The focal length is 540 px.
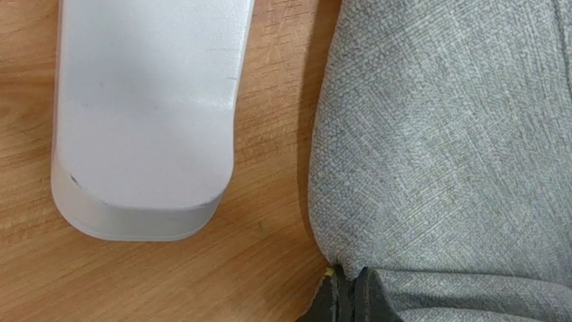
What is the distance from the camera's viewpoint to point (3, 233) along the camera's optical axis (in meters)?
0.117

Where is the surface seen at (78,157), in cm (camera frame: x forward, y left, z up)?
(8.9, 3.2, 0.0)

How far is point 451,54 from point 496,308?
0.085 meters

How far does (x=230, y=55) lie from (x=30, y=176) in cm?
5.0

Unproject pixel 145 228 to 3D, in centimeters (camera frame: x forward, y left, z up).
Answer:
(9.6, 2.4, -1.2)

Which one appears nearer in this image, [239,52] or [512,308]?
[239,52]

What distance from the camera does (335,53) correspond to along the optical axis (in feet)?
0.404

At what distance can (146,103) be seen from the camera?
9.3cm

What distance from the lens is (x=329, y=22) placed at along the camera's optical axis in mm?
121

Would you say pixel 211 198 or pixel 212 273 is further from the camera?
pixel 212 273

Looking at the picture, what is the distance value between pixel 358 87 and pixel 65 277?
0.080m

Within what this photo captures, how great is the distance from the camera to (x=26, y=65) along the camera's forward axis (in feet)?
0.350

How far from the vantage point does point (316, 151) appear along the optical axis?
0.131 meters

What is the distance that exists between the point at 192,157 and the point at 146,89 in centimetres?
1.3

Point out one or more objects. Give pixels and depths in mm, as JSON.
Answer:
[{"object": "rack", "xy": [149, 60], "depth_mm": 92}]

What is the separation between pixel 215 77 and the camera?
96 millimetres

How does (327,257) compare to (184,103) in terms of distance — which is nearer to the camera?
(184,103)

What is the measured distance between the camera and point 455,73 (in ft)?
0.442
